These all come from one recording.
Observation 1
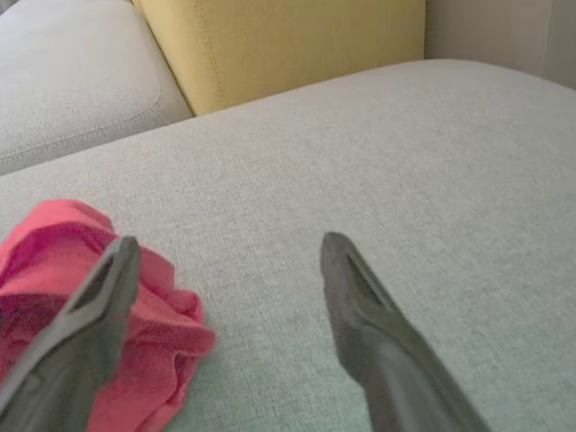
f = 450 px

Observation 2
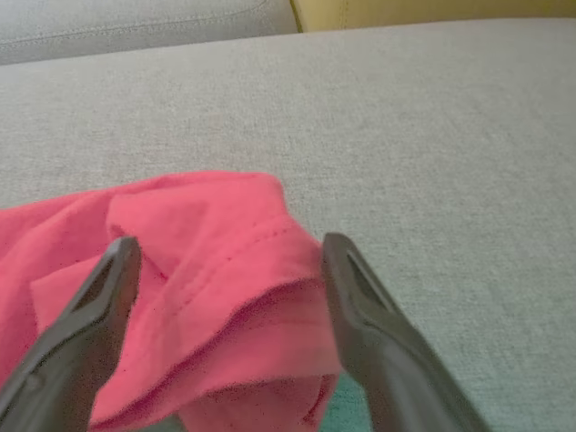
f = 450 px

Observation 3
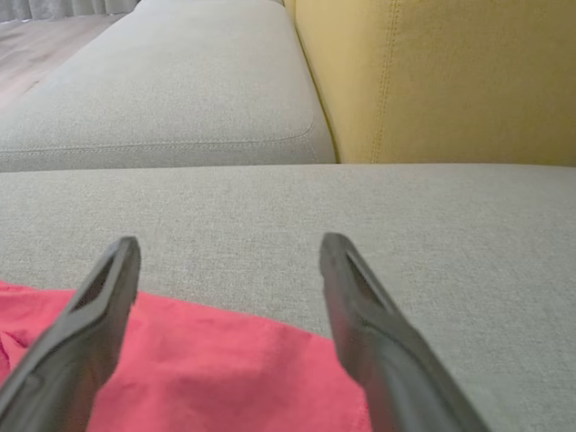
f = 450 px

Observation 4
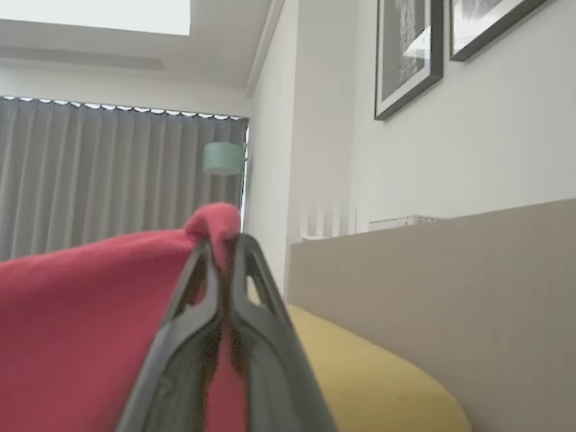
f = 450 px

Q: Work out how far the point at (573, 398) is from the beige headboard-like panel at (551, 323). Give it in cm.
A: 7.7 centimeters
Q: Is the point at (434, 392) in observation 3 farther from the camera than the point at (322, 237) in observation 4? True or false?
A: false
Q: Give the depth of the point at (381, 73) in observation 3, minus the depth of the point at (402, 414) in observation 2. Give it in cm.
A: 47.9 centimeters
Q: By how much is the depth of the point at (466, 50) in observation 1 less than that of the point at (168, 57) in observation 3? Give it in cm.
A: 25.9 centimeters
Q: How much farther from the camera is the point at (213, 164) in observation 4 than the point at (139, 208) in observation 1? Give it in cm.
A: 306.3 centimeters
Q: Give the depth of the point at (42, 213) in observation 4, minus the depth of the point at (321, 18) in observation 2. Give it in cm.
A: 301.5 centimeters
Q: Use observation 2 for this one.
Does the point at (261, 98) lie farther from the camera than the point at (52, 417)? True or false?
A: true
